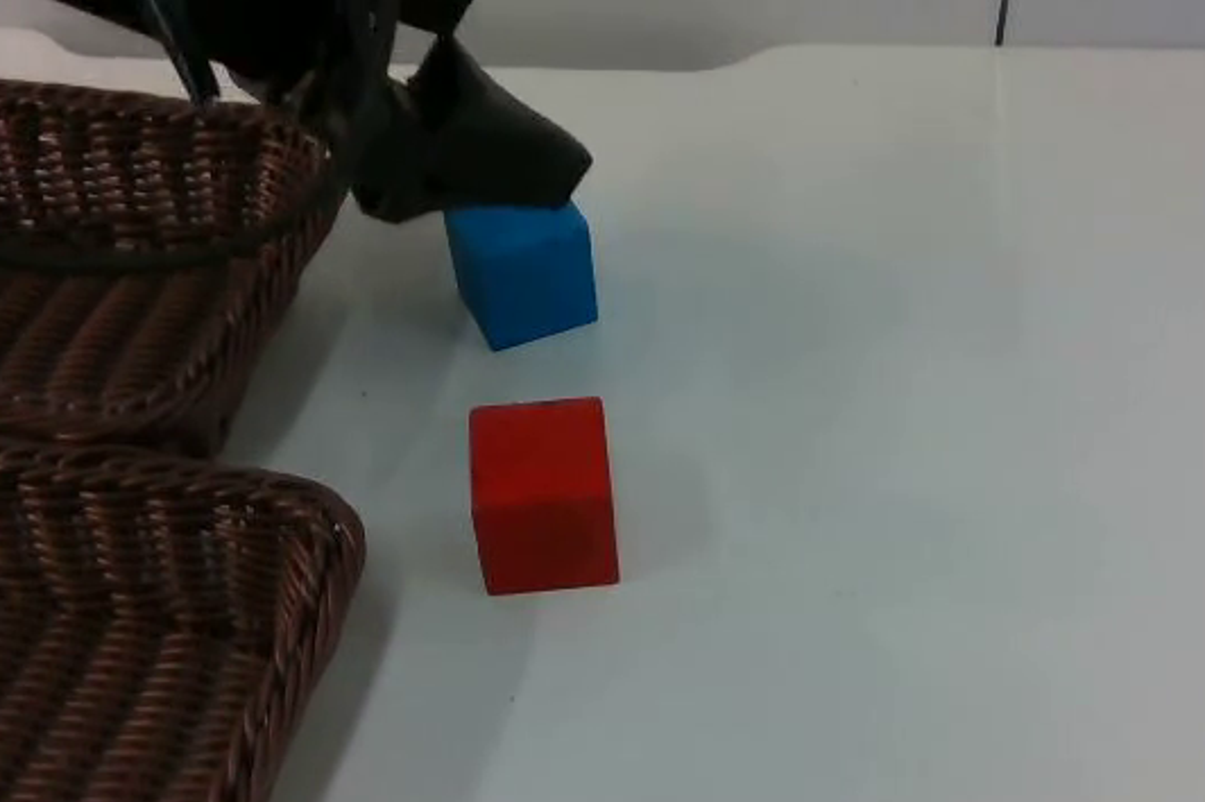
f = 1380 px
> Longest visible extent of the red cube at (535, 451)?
6.6 centimeters.
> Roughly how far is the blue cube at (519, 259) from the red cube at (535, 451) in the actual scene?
11.3 centimeters.
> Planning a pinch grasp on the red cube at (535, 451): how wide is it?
4.7 centimeters.
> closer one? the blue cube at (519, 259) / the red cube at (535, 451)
The red cube.
